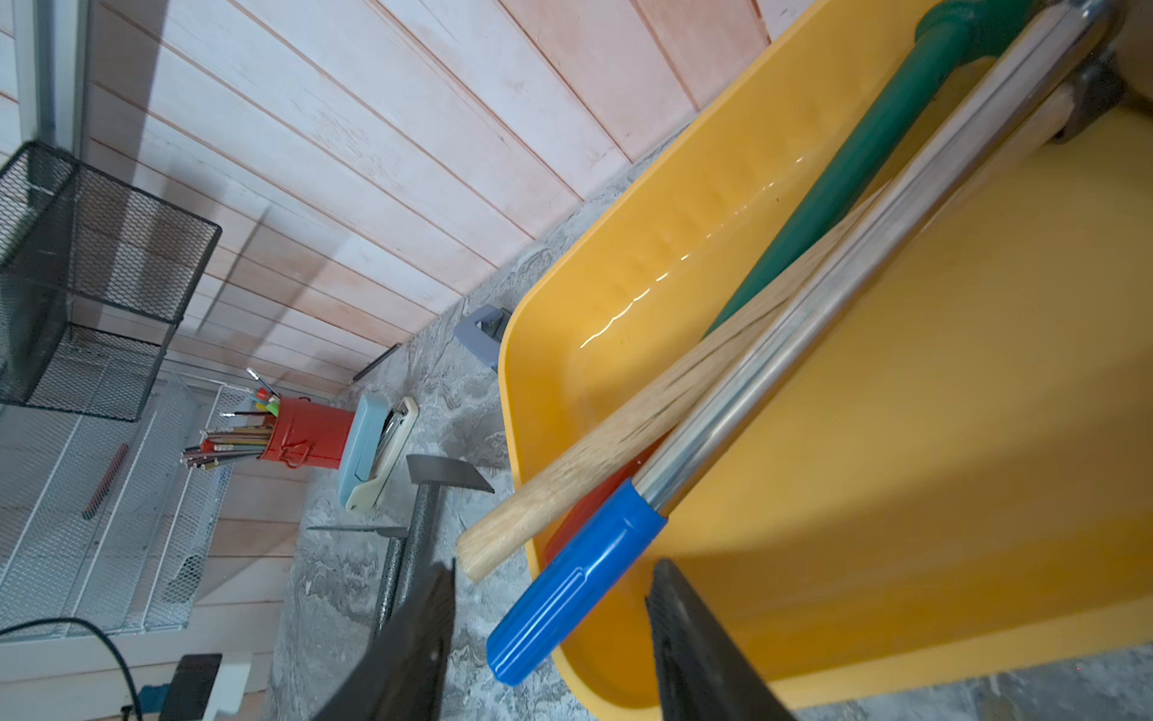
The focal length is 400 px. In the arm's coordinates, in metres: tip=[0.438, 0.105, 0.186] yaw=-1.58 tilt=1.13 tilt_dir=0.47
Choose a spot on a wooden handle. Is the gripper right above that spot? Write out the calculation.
Wooden handle: at (623, 430)
Where the gripper would land: (786, 579)
Gap right in the image ≈ -0.036 m
Gap up in the image ≈ 0.062 m
Image right, in the arm's axes = (cos(yaw), sin(yaw)) = (cos(-1.58), sin(-1.58)) = (-0.009, -1.000)
Image up, in the arm's axes = (-sin(yaw), cos(yaw)) = (1.000, -0.009)
Move = gap right * image right + gap up * image up = -0.036 * (-0.009, -1.000) + 0.062 * (1.000, -0.009) = (0.062, 0.035) m
New position = tip + move = (0.438, 0.105) + (0.062, 0.035) = (0.500, 0.140) m
Length of the move = sqrt(0.062^2 + 0.035^2) = 0.071 m
Lined up (within 0.02 m)? 0.071 >= 0.02, so no
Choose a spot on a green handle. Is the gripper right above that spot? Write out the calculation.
Green handle: at (874, 143)
Where the gripper would land: (786, 579)
Gap right in the image ≈ 0.095 m
Gap up in the image ≈ 0.186 m
Image right, in the arm's axes = (cos(yaw), sin(yaw)) = (cos(-1.58), sin(-1.58)) = (-0.009, -1.000)
Image up, in the arm's axes = (-sin(yaw), cos(yaw)) = (1.000, -0.009)
Move = gap right * image right + gap up * image up = 0.095 * (-0.009, -1.000) + 0.186 * (1.000, -0.009) = (0.185, -0.097) m
New position = tip + move = (0.438, 0.105) + (0.185, -0.097) = (0.623, 0.008) m
Length of the move = sqrt(0.185^2 + (-0.097)^2) = 0.209 m
Lined up (within 0.02 m)? 0.209 >= 0.02, so no
